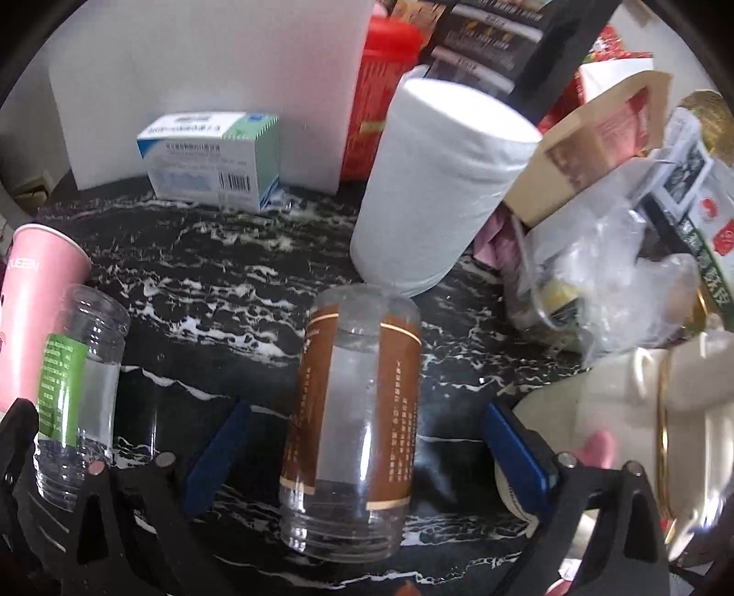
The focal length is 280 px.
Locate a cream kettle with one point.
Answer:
(656, 413)

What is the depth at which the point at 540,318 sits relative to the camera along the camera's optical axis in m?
0.156

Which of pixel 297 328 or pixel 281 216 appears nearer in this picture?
pixel 297 328

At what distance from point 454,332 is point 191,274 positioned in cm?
19.7

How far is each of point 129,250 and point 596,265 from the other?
0.330 metres

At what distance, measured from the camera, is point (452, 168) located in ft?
0.327

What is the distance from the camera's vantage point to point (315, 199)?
227 mm

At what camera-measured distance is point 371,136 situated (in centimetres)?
19.3

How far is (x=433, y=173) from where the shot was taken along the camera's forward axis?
10.6cm

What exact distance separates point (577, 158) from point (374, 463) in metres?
0.226

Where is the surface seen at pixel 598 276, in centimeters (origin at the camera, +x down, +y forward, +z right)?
(-2.1, 10.7, 12.1)

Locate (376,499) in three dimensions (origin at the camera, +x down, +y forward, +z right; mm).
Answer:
(65, 85, 4)

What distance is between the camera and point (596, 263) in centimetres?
10.8

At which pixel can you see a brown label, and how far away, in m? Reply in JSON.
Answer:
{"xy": [394, 412], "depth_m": 0.102}

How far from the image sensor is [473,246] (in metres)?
0.236

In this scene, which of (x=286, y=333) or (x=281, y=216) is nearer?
(x=286, y=333)

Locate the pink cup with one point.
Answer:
[32,307]

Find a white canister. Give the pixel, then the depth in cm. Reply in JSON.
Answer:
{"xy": [436, 184], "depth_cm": 11.1}

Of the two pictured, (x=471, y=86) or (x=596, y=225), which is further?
(x=471, y=86)

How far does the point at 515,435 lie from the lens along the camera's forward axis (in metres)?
0.082

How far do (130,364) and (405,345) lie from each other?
0.178 metres
